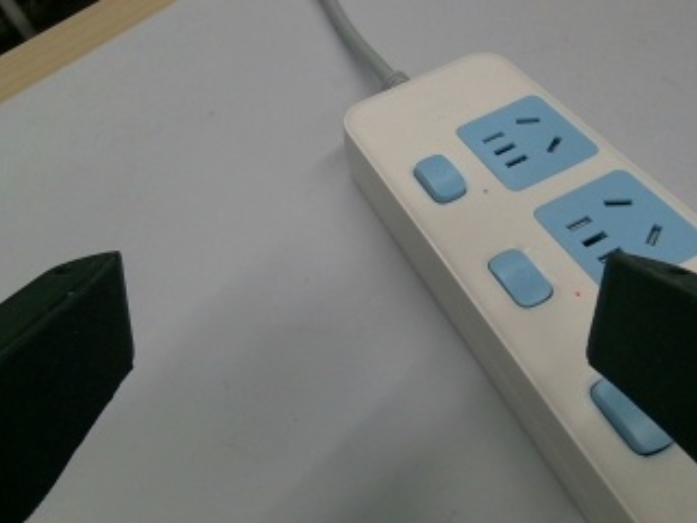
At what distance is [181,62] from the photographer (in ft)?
0.835

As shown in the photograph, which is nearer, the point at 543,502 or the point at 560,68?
the point at 543,502

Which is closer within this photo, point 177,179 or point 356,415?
point 356,415

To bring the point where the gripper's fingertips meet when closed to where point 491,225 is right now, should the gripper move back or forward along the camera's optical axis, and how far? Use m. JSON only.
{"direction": "forward", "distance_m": 0.032}

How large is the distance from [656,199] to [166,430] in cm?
16.8

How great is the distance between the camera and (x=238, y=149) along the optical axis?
0.216m

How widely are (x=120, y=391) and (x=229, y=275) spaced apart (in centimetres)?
5.6

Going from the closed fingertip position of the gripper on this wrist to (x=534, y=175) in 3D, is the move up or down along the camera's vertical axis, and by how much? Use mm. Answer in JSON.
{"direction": "up", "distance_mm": 35}

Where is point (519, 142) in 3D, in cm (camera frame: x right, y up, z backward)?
(5.7, 4.0, -16.2)

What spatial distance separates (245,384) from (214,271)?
4.8 centimetres

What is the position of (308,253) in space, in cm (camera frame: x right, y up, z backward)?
(-1.6, 0.3, -18.2)

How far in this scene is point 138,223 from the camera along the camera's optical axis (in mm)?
199

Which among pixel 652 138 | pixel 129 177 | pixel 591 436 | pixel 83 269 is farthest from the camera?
pixel 129 177

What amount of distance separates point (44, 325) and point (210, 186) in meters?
0.148

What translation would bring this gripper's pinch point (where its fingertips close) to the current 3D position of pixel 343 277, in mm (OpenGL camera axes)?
(-6, 2, -61)

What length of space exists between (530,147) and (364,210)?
64 millimetres

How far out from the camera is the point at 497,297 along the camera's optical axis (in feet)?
0.438

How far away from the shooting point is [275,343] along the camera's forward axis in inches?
6.47

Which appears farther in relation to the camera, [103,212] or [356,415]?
[103,212]

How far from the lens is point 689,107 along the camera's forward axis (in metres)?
0.198

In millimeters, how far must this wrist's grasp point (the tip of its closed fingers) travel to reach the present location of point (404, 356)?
52

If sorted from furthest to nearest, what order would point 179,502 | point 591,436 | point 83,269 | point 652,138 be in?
point 652,138 > point 179,502 > point 591,436 > point 83,269

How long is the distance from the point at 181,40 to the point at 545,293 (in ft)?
0.791

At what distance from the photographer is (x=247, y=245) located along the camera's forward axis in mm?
187

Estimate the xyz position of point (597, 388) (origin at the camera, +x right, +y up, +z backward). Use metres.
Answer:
(0.060, -0.031, -0.116)

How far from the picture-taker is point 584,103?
0.675 feet

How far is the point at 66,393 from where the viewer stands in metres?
0.070
